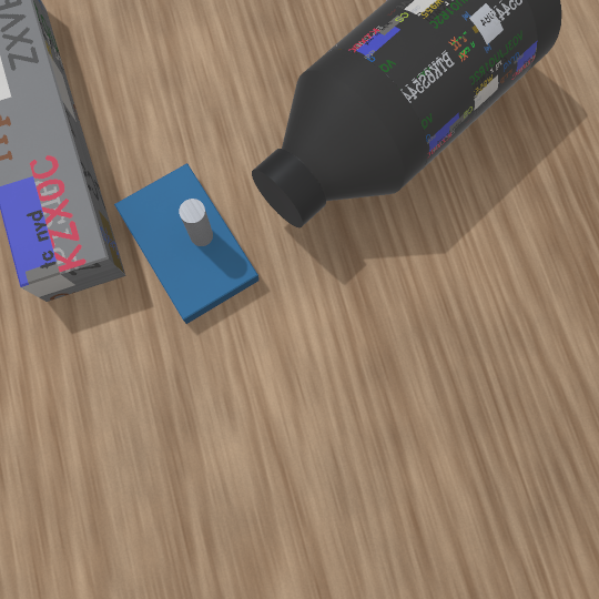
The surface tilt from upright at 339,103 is 55°.
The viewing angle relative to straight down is 12°.
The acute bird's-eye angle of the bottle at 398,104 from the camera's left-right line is 44°.
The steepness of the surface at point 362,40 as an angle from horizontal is 34°.
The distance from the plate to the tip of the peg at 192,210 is 3.0 cm.
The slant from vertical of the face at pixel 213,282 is 90°.
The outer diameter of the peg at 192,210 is 1.0 cm.
